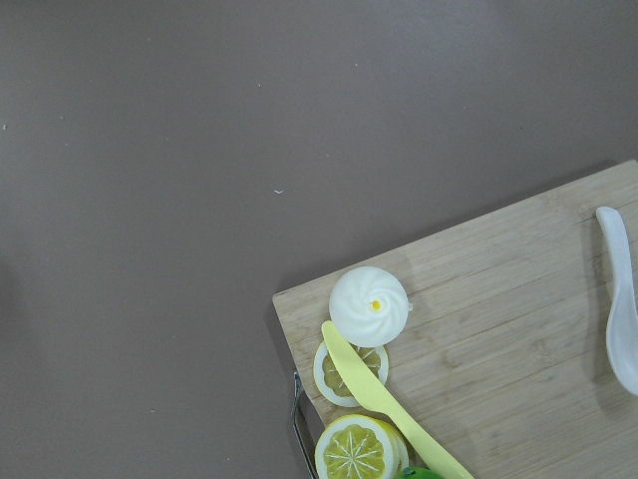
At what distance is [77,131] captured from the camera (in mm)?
386

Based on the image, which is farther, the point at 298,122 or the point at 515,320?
the point at 298,122

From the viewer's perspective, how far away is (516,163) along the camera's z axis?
40.4 centimetres

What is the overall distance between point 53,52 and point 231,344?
29.0 cm

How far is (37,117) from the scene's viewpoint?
38.5cm

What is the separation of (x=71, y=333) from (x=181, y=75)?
23.1 centimetres

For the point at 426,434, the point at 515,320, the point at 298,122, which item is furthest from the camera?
the point at 298,122

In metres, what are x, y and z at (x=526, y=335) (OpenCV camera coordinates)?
(0.165, 0.074, 0.369)

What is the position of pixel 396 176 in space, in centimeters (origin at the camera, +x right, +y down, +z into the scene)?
(6.6, -5.6, 39.6)

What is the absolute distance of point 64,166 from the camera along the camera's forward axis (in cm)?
38.2

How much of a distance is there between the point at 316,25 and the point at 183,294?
259 millimetres

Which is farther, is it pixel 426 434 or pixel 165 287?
pixel 165 287

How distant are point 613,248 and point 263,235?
0.280 metres

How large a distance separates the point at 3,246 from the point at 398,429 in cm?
34.3

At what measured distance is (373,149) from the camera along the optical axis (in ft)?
1.305

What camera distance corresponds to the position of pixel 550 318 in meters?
0.372

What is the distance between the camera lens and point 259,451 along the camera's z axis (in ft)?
1.189

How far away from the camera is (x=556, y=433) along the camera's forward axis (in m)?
0.361

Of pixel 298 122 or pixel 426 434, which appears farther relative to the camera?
pixel 298 122

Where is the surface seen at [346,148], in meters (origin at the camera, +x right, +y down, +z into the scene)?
(0.023, -0.080, 0.397)

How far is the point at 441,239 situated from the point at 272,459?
0.718 ft

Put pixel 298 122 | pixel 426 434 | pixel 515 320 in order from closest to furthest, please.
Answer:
pixel 426 434
pixel 515 320
pixel 298 122

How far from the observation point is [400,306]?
0.333 m
